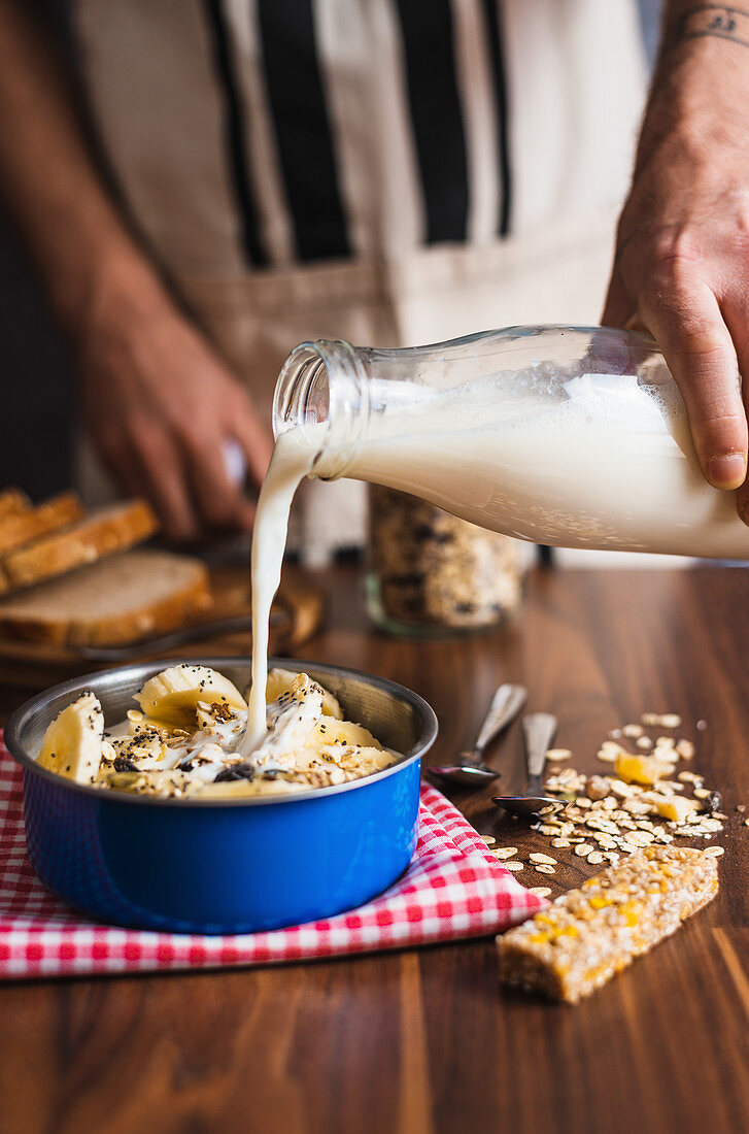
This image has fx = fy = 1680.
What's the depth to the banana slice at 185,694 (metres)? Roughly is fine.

0.63 metres.

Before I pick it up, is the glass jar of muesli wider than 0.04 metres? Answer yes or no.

Yes.

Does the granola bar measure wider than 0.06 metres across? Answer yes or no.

No.

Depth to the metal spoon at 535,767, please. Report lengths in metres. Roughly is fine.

0.68 metres.

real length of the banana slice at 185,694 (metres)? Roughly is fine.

0.04 metres.

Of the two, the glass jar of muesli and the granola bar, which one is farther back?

The glass jar of muesli.

